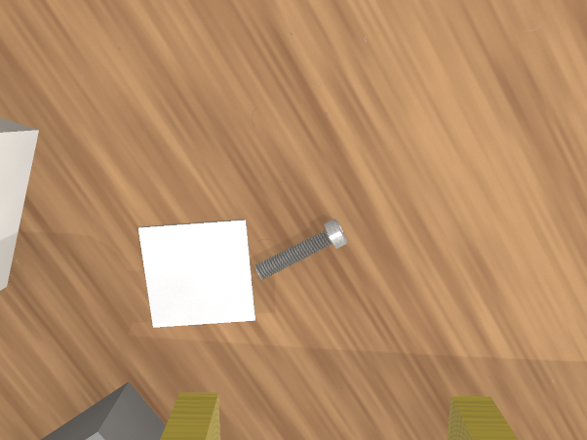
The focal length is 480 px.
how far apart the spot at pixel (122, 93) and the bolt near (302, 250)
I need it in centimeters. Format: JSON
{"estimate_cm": 10.3}
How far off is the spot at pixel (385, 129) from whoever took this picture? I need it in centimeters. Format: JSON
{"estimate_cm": 21.1}
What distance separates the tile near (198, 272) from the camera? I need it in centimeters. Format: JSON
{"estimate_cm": 22.3}
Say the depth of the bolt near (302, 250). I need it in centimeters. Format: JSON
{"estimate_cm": 21.4}
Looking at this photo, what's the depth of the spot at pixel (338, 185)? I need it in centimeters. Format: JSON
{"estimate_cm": 21.7}
